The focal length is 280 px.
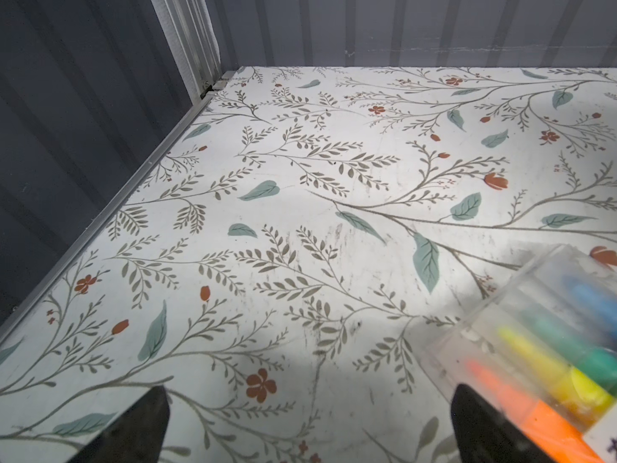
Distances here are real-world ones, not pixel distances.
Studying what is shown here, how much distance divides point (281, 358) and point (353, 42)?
369 mm

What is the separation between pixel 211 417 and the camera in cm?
13.3

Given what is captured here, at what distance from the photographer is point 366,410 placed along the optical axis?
0.13m

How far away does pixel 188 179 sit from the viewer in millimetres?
247

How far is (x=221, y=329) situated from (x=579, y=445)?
0.16 metres

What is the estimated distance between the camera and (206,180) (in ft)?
0.80

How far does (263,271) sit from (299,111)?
182 mm

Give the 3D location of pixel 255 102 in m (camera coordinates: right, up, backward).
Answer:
(-0.058, 0.132, -0.318)

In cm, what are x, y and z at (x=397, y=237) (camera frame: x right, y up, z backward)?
(5.8, -0.4, -18.6)

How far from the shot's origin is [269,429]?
12.7 cm

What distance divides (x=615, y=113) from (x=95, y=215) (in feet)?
1.61

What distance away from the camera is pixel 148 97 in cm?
35.4

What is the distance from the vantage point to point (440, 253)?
17.5 centimetres

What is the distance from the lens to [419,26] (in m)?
0.34

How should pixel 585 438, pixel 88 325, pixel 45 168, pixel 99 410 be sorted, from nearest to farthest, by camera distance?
pixel 585 438, pixel 99 410, pixel 88 325, pixel 45 168

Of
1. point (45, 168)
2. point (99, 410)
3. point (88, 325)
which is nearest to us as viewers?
point (99, 410)

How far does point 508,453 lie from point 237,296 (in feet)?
0.46

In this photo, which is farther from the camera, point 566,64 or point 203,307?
point 566,64

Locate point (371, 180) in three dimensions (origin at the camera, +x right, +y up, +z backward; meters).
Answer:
(0.049, 0.037, -0.222)

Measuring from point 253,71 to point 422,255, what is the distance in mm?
314

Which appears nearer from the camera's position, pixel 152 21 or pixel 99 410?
pixel 99 410

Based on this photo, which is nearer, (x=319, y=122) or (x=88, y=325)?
(x=88, y=325)

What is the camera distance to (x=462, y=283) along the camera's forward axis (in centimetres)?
16.1
